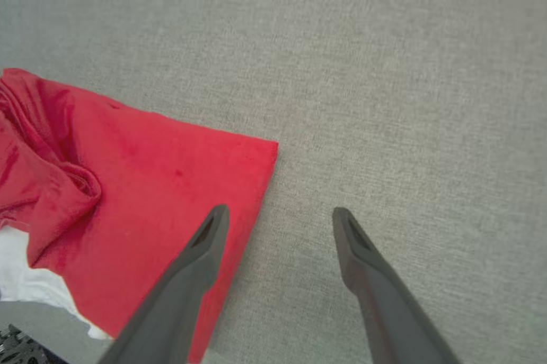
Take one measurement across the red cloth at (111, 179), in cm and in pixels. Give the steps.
Actual size ≈ 13.3 cm
Endpoints: (71, 294), (137, 109)
Apparent size = √((137 − 71)² + (294 − 109)²) = 196 px
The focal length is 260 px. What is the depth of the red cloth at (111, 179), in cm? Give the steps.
Distance = focal length × actual size / apparent size = 260 × 13.3 / 196 = 17.6 cm
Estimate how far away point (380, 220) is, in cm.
14.8
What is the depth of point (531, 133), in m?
0.139
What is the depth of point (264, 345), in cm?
15.6
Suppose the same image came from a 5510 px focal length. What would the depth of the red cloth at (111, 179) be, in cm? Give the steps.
Distance = focal length × actual size / apparent size = 5510 × 13.3 / 196 = 373.9 cm
